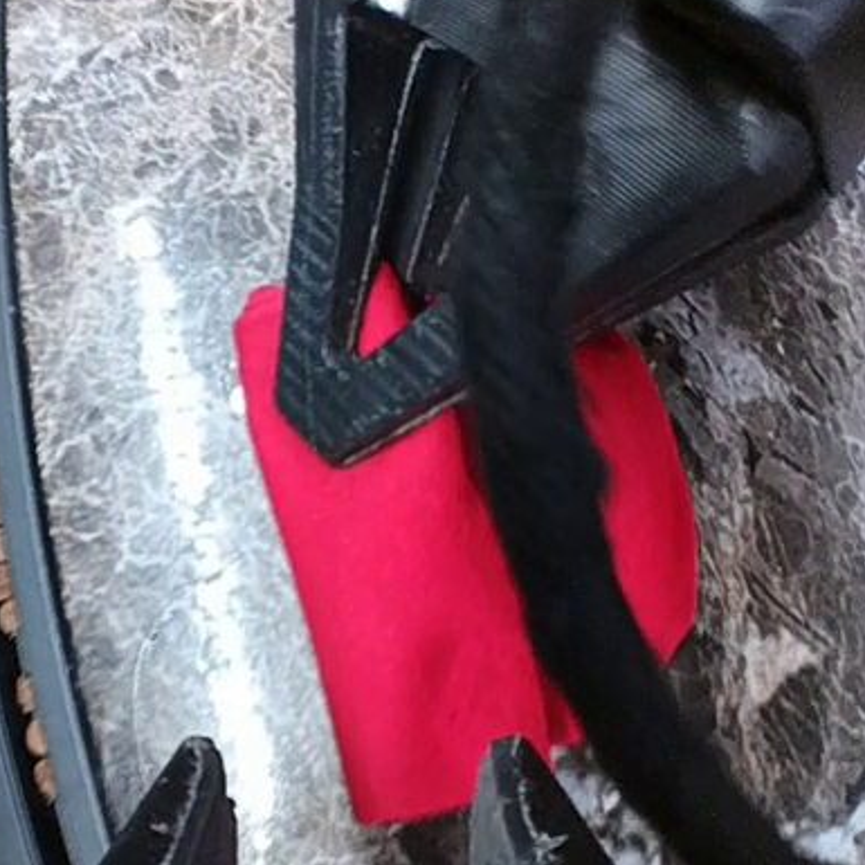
The TCP must translate sideways to align with the red fabric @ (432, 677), by 0.010 m to the right.
Relative to the gripper, the black edge rail @ (3, 362) is on the left.
The red fabric lies ahead of the gripper tips, along the gripper axis, by 0.022 m.
